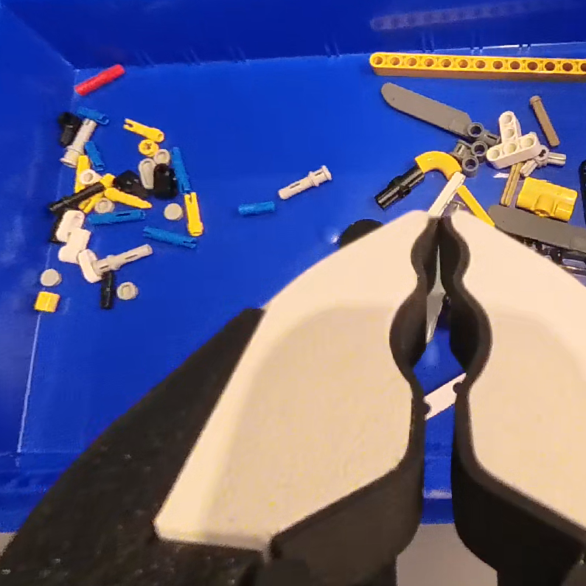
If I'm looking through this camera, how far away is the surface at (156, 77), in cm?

31.4cm

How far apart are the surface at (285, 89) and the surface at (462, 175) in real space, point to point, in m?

0.098m

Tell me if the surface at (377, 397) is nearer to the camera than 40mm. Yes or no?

No

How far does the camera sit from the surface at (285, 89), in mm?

292mm

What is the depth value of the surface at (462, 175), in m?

0.254m

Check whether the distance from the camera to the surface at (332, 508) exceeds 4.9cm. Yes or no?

Yes

